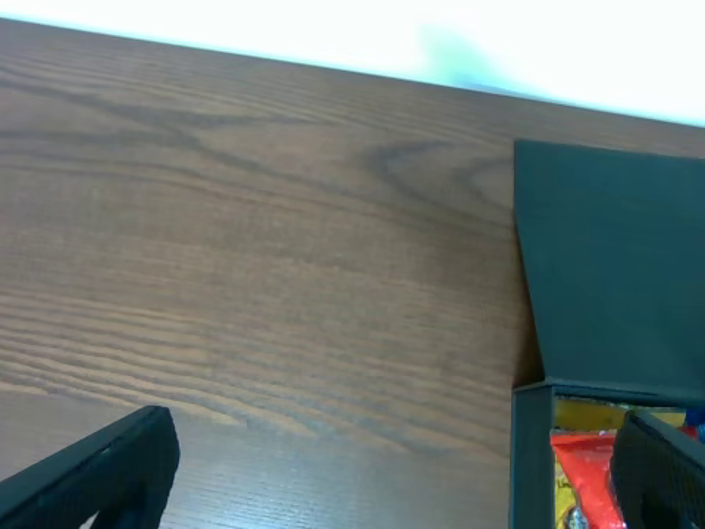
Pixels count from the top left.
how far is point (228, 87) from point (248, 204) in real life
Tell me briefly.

I get 133 millimeters.

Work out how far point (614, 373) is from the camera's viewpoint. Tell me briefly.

Roughly 320 millimeters from the viewpoint.

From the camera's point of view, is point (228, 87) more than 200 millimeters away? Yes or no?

Yes

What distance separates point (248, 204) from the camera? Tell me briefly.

Around 450 millimeters.

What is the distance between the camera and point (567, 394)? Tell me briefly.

Maybe 328 millimeters.

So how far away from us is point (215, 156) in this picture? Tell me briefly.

About 466 millimeters from the camera.

